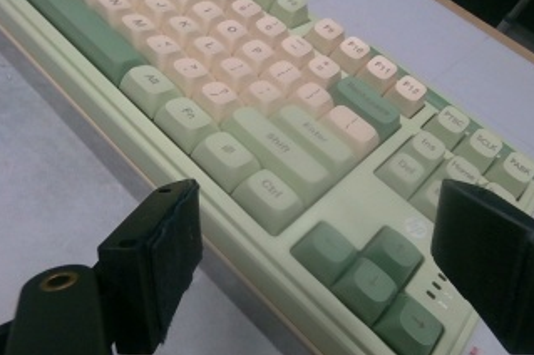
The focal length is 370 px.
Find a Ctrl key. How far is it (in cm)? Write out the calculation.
Location: (267, 196)
Edges: (248, 179), (290, 222)
Span in pixels = √((290 - 248)² + (222 - 179)²) = 60 px
Actual span ≈ 2.2 cm
Distance = focal length × actual span / span in pixels = 370 × 2.2 / 60 = 13.6 cm
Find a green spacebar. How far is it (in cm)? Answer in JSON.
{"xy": [79, 22], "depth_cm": 16.2}
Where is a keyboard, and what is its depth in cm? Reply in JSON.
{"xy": [248, 101], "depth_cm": 16.3}
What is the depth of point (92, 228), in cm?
13.6
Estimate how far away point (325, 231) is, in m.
0.131
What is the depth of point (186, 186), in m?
0.092
